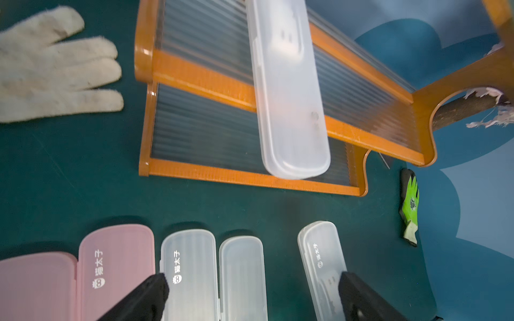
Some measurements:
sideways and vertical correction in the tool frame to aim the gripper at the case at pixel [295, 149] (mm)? Right by 37 mm; up by 35 mm.
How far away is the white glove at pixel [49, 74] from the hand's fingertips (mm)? ~314 mm.
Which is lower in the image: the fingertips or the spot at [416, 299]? The spot at [416, 299].
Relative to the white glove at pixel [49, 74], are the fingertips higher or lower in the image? Lower.
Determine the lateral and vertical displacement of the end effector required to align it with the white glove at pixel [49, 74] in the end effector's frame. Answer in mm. Left by 242 mm; up by 92 mm.
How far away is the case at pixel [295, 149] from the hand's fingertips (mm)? ~101 mm.
